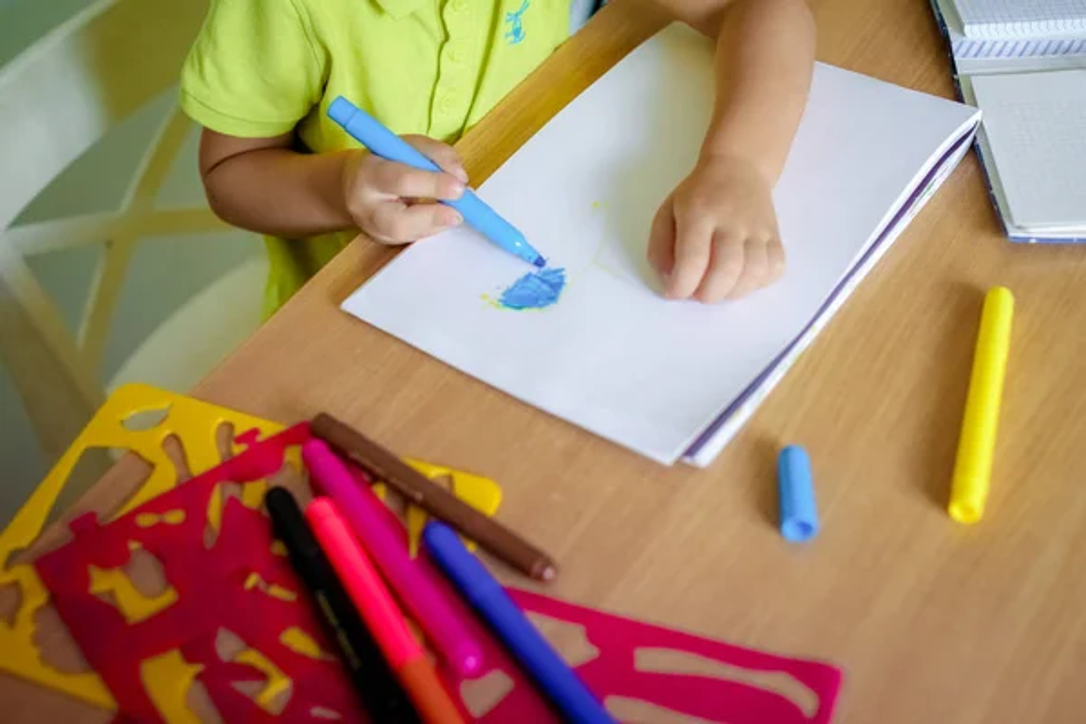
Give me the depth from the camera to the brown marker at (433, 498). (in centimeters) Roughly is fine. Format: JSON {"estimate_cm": 77}
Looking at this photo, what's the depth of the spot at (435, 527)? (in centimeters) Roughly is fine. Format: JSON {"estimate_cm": 76}
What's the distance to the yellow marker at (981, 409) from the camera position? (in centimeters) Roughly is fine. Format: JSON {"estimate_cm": 79}
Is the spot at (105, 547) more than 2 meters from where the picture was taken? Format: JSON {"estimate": false}
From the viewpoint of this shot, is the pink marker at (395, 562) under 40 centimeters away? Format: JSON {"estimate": false}
